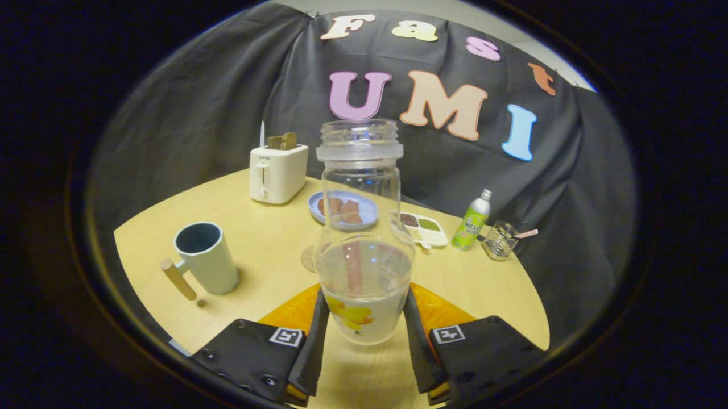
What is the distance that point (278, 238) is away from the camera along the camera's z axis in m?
0.374

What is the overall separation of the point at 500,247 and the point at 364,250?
50.5 centimetres

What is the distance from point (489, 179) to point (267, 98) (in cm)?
123.2

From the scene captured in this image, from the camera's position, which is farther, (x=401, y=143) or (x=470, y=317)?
(x=401, y=143)

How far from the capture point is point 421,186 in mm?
793

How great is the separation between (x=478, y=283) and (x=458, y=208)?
50.4 centimetres

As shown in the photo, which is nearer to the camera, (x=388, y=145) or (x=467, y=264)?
(x=388, y=145)

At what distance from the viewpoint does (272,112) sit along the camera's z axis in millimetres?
810

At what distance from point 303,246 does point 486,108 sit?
86.0 centimetres

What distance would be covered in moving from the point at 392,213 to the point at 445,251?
41.1cm

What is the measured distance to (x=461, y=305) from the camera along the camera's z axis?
0.285m

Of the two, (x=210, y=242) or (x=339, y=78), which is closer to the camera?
(x=210, y=242)

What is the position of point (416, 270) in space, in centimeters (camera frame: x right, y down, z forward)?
(10.2, 14.1, 36.6)

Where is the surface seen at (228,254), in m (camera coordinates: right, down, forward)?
(-0.206, 0.072, 0.213)

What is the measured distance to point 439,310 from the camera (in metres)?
0.095

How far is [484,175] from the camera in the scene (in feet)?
2.184

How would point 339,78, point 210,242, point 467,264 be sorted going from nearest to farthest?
1. point 210,242
2. point 467,264
3. point 339,78

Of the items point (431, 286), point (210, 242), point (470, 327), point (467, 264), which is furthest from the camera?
point (467, 264)

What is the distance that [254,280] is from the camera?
0.840 ft

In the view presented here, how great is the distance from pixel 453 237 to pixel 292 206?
19.14 inches

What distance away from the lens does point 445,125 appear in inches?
24.81

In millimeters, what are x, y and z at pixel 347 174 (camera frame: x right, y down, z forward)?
(-9, -19, 80)

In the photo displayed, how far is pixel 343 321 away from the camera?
111mm
